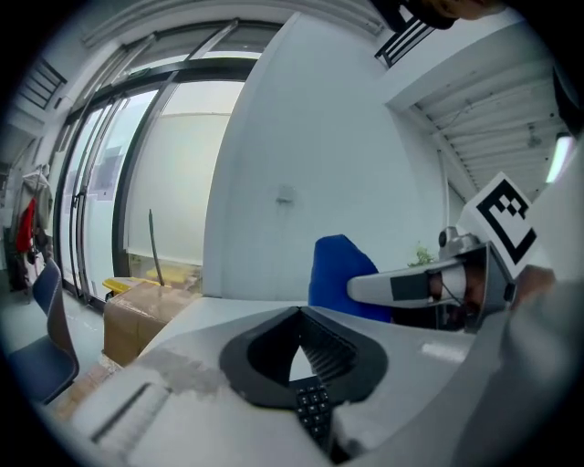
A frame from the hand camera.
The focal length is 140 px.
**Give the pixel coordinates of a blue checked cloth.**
not in view

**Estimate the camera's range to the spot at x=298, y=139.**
70.1 centimetres

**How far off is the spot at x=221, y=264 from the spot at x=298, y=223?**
44.0 centimetres

